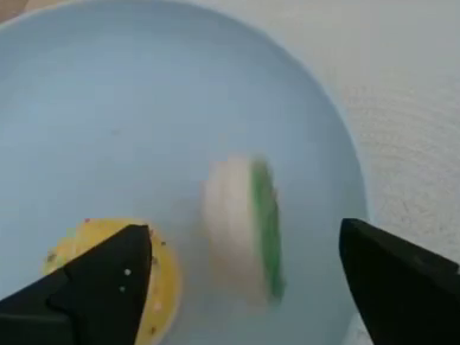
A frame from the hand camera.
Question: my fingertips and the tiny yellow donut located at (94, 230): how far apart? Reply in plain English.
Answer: That's about 0.056 meters.

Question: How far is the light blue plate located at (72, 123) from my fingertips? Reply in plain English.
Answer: 0.095 meters.

